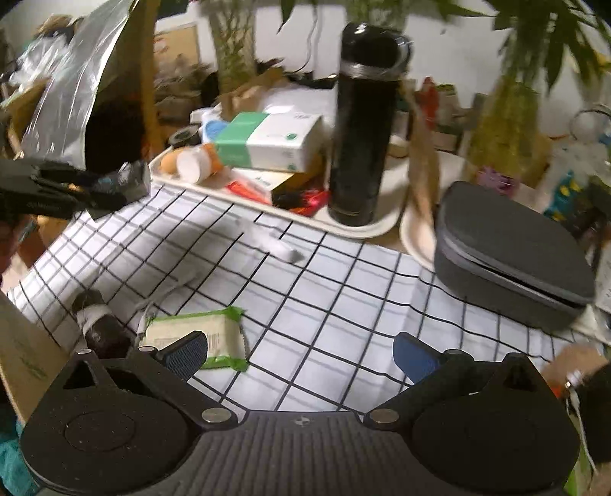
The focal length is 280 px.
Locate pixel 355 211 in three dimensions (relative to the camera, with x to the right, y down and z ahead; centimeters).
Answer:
(6.5, -6.6, 34.1)

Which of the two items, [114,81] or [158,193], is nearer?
[158,193]

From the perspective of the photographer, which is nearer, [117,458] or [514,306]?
[117,458]

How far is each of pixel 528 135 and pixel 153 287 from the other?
544mm

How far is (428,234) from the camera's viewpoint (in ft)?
1.10

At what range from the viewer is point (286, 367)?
0.24 metres

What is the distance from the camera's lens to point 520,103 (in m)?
0.26

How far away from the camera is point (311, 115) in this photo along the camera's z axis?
1.176 ft

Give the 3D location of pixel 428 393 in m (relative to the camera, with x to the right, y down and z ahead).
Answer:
(0.033, 0.033, 0.065)

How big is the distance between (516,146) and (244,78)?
0.47m

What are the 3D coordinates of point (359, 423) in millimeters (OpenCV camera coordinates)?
(13, 35, 55)

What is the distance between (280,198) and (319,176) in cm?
6.5

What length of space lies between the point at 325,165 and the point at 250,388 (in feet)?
0.98

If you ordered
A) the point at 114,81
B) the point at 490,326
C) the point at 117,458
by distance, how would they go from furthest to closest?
the point at 114,81
the point at 490,326
the point at 117,458

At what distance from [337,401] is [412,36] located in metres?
0.90

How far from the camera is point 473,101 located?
483 millimetres

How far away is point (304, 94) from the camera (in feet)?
1.45

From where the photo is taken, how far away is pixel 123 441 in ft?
0.14

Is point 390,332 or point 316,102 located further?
point 316,102

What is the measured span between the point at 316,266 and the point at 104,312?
0.790ft

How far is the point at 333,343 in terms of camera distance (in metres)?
0.26

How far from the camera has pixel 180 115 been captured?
2.579 ft

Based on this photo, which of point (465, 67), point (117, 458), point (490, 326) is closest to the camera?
point (117, 458)
